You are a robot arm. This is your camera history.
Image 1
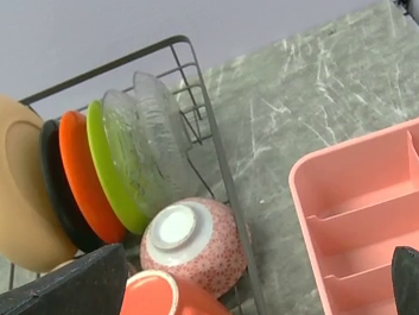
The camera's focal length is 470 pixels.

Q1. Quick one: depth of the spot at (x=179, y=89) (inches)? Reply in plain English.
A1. The camera's distance to the spot at (x=179, y=89) comes out to 27.9 in.

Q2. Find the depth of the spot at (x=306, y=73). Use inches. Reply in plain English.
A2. The range from the camera to the spot at (x=306, y=73) is 24.9 in.

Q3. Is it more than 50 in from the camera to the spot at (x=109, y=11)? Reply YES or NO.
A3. NO

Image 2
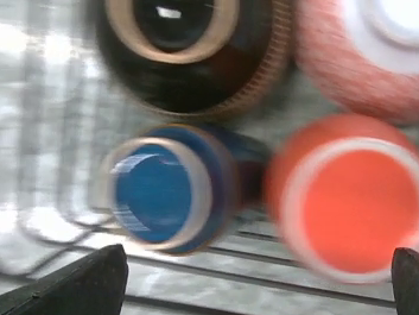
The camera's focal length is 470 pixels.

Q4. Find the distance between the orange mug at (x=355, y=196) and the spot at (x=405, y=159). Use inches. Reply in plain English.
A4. Going straight from the orange mug at (x=355, y=196) to the spot at (x=405, y=159) covers 0.9 in.

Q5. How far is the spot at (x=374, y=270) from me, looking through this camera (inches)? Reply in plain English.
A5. The estimated depth of the spot at (x=374, y=270) from the camera is 6.8 in.

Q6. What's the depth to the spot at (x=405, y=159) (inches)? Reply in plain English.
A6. The spot at (x=405, y=159) appears at a camera distance of 6.6 in.

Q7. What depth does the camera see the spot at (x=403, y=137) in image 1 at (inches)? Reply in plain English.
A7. The depth at the spot at (x=403, y=137) in image 1 is 16.4 in.

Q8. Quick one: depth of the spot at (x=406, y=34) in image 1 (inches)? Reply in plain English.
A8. The estimated depth of the spot at (x=406, y=34) in image 1 from the camera is 24.1 in.

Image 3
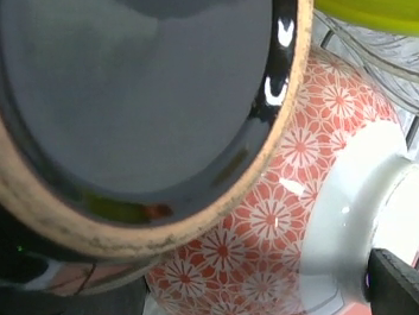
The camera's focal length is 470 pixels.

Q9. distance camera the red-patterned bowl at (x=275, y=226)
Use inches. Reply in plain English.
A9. The red-patterned bowl at (x=275, y=226) appears at a camera distance of 4.9 in.

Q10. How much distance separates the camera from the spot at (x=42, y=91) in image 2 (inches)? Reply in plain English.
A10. The range from the camera to the spot at (x=42, y=91) in image 2 is 12.7 in.

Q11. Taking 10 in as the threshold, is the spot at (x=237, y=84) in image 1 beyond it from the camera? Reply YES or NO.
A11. YES

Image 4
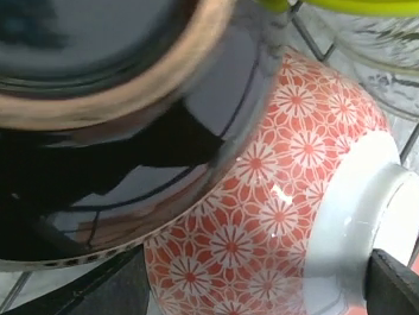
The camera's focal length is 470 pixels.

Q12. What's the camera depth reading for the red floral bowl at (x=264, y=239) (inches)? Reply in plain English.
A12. The camera's distance to the red floral bowl at (x=264, y=239) comes out to 4.9 in.

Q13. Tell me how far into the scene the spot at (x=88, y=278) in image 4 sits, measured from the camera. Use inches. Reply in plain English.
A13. Seen from the camera, the spot at (x=88, y=278) in image 4 lies at a depth of 4.5 in.

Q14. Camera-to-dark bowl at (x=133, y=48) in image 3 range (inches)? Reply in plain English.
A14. The dark bowl at (x=133, y=48) in image 3 appears at a camera distance of 2.1 in.

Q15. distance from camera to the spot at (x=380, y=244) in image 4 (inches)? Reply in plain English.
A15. The depth of the spot at (x=380, y=244) in image 4 is 5.2 in.

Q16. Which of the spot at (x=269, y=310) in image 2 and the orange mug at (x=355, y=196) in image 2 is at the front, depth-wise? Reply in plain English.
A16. Between the spot at (x=269, y=310) in image 2 and the orange mug at (x=355, y=196) in image 2, the one more in the foreground is the orange mug at (x=355, y=196) in image 2.

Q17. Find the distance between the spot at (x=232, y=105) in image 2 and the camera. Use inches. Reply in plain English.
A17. The spot at (x=232, y=105) in image 2 is at a depth of 9.8 in.

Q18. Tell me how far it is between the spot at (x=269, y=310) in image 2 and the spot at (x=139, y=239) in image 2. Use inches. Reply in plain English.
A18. The spot at (x=269, y=310) in image 2 and the spot at (x=139, y=239) in image 2 sit about 5.5 in from each other.

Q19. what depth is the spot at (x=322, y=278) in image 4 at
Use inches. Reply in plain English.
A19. The camera is separated from the spot at (x=322, y=278) in image 4 by 5.0 in.

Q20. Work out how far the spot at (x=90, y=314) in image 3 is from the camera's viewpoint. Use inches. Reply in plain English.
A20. Looking through the camera, the spot at (x=90, y=314) in image 3 is about 4.0 in away.

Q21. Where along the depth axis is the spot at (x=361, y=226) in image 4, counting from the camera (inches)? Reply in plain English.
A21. From the lens, the spot at (x=361, y=226) in image 4 is about 5.0 in away.

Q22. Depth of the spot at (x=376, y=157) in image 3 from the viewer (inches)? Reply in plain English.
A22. The spot at (x=376, y=157) in image 3 lies at roughly 5.1 in from the camera.

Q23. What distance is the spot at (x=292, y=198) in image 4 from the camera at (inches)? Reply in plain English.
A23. From the lens, the spot at (x=292, y=198) in image 4 is about 4.9 in away.

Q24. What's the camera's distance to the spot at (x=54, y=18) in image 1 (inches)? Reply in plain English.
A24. Along the camera's viewing axis, the spot at (x=54, y=18) in image 1 is 25.5 in out.

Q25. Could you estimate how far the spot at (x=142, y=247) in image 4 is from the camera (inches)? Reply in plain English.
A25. The spot at (x=142, y=247) in image 4 is at a depth of 5.6 in.

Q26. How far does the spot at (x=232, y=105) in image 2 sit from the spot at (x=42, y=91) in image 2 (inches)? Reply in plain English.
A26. distance from the spot at (x=42, y=91) in image 2 to the spot at (x=232, y=105) in image 2 is roughly 5.6 in

